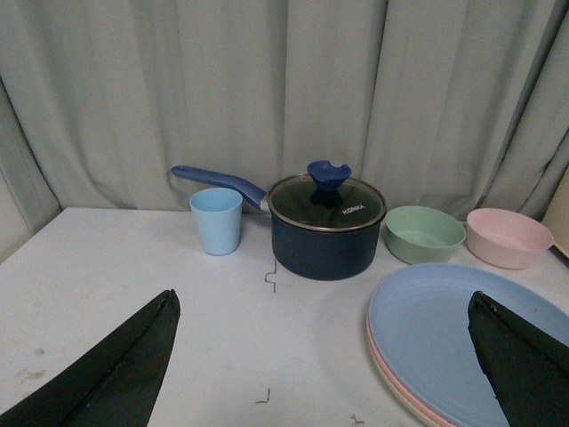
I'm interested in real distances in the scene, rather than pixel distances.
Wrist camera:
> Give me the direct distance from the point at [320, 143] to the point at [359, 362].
~32.3 centimeters.
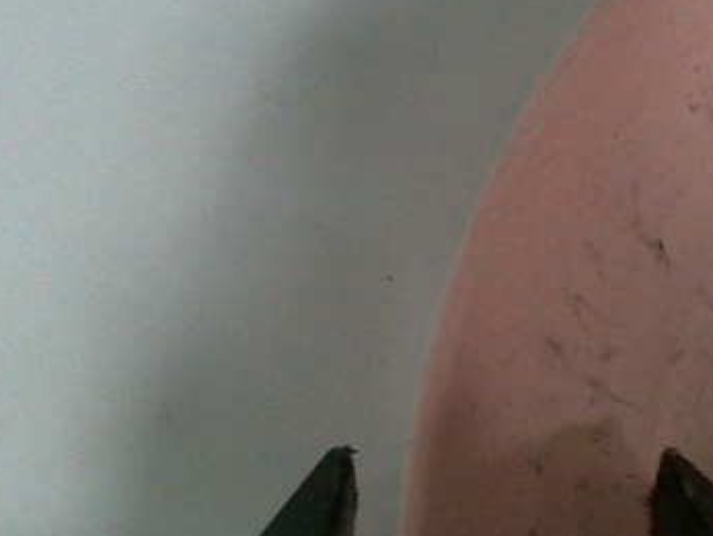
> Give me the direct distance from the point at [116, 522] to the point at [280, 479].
~2.3 centimeters.
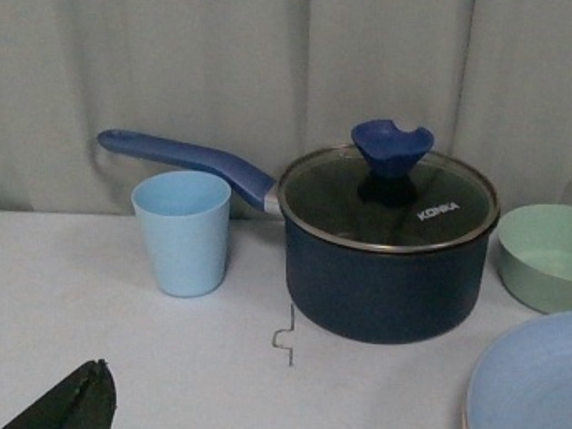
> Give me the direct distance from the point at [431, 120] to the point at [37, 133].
~34.5 centimeters.
